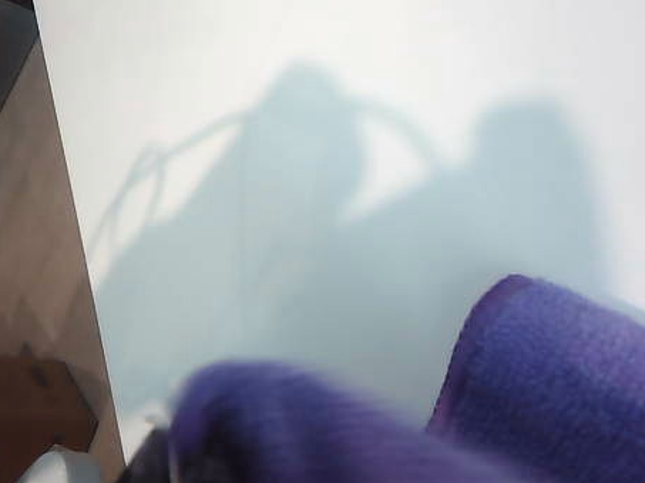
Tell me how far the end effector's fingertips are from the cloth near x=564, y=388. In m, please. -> 0.081
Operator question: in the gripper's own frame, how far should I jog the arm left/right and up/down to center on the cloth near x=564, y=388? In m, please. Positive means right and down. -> 0.072, 0.022
